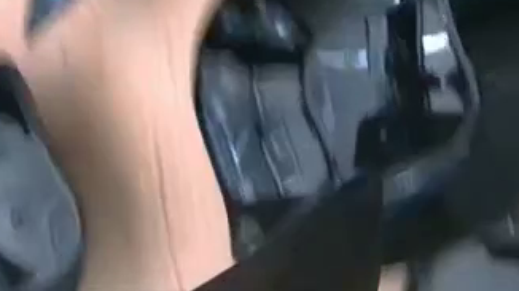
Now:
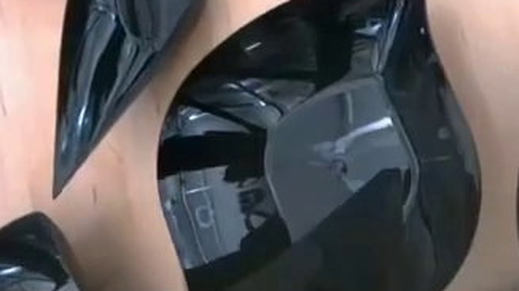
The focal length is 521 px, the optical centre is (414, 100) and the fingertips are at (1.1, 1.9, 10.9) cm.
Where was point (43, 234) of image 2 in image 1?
[10, 82]
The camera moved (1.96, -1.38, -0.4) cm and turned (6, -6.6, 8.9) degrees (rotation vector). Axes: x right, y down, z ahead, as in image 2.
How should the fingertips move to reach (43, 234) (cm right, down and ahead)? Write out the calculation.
In image 1: (10, 82)
Lens distortion: small
Corrected for the turn = (10, 82) rotated by (-6, 6.6, -8.9) degrees = (102, 190)
Disparity in x = 102 - 43 = 59 px
Pixels from centre = 102 - 414 = -312 px
Depth = (focal length × move right - pixels from centre × move ahead) / disparity = (521 × 1.96 - (-312) × (-0.4)) / 59 = (1021.16 - 124.8) / 59 = 896.36 / 59 = 15.2 cm
Right of the camera ≈ -11.0 cm
Down from the camera ≈ 4.0 cm
Offset = (right, down, depth) - fingertips = (-11.0, 4.0, 15.2) - (1.1, 1.9, 10.9) = (-12.1, 2.1, 4.3) cm
Between the fingers? no
